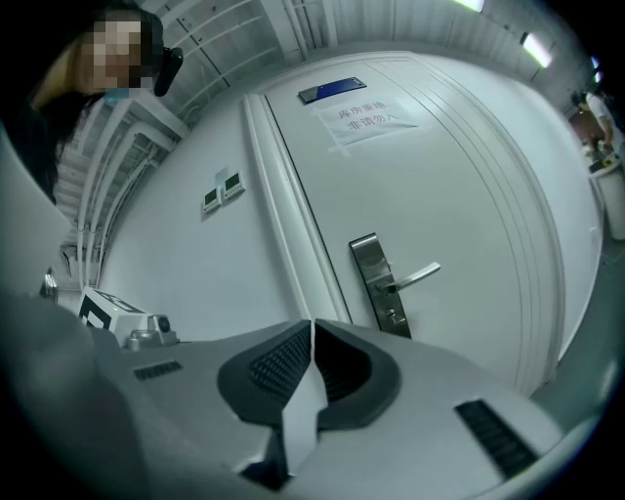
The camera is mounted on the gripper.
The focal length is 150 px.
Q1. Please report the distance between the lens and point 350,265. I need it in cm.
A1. Somewhere near 34.8 cm.

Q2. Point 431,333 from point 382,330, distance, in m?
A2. ~0.135 m

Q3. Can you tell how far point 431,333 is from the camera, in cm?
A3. Close to 28.0 cm.

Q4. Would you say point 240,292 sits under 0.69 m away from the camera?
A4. yes

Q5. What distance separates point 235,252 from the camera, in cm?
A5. The depth is 42.8 cm.

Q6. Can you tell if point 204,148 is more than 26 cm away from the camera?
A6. yes

